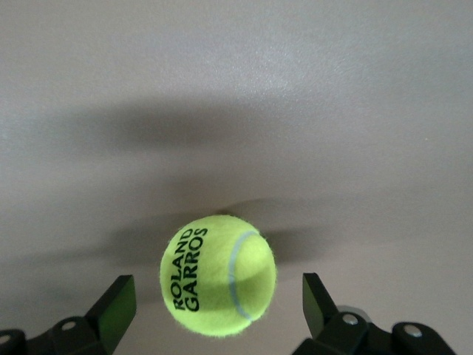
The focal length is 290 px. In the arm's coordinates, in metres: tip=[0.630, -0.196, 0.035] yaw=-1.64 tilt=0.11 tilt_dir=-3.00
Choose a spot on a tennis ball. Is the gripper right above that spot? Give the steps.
Tennis ball: pixel (217, 271)
Spot straight below the gripper: (219, 282)
Gap right in the picture ≈ 0.000 m
Gap up in the picture ≈ 0.018 m
Picture right, in the arm's axes = (cos(yaw), sin(yaw)) = (cos(-1.64), sin(-1.64)) = (-0.069, -0.998)
Picture up, in the arm's axes = (-sin(yaw), cos(yaw)) = (0.998, -0.069)
Move = gap right × picture right + gap up × picture up = 0.000 × (-0.069, -0.998) + 0.018 × (0.998, -0.069) = (0.018, -0.001) m
Goal = tip + move = (0.630, -0.196) + (0.018, -0.001) = (0.648, -0.197) m
Length of the move = √(0.018² + (-0.001)²) = 0.018 m
Lined up (within 0.02 m)? 0.018 < 0.02, so yes
